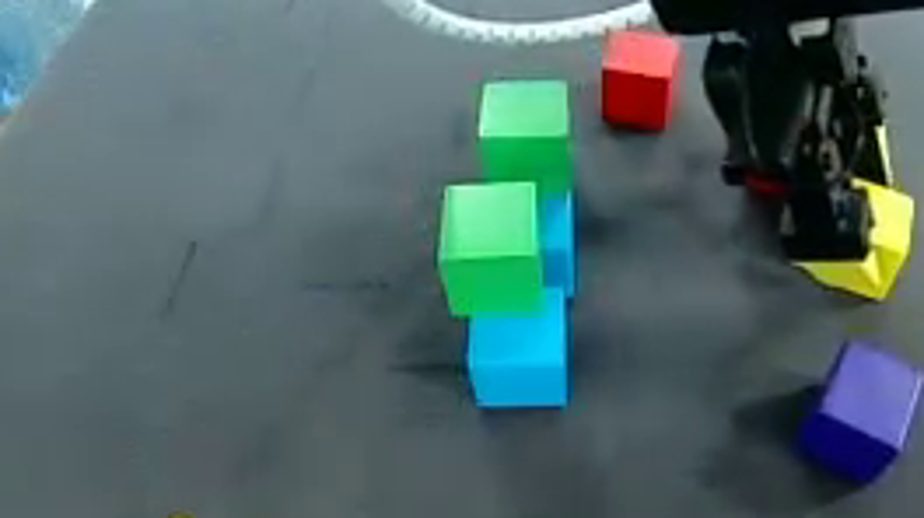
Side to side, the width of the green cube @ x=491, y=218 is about 3.0 cm.
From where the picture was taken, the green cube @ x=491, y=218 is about 22.3 cm away.
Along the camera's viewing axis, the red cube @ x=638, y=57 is 31.0 cm out.
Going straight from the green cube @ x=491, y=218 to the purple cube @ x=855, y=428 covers 12.9 cm.
